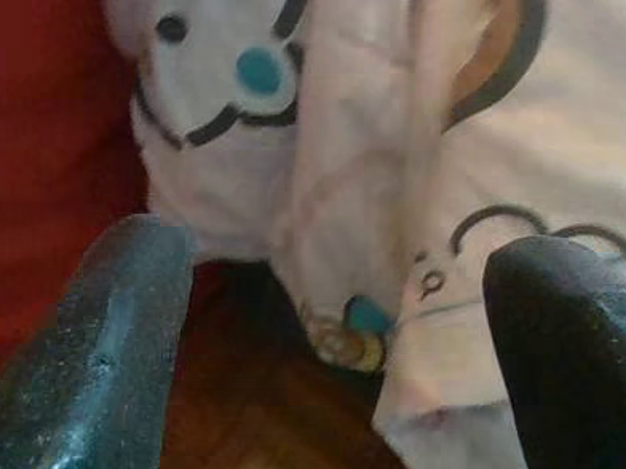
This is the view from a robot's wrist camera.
Q1. camera to the spot at (128, 240) distance pls
A1. Roughly 9.3 cm.

Q2. how about the spot at (376, 278), is it farther than 78 cm from the camera
(yes/no)
A2. No

Q3. How far does the camera sit from the spot at (237, 182)?
A3. 40.1 cm.

Q4. What depth would a depth sensor at the camera report for the spot at (299, 276)?
A4. About 41.1 cm from the camera.

Q5. I'd like the distance from the camera to the spot at (253, 91).
A5. 36.1 cm from the camera.

Q6. The spot at (125, 275) is less than 4 cm from camera, true? (yes/no)
A6. No

Q7. distance from camera to the spot at (344, 118)?
A7. Depth: 32.2 cm.

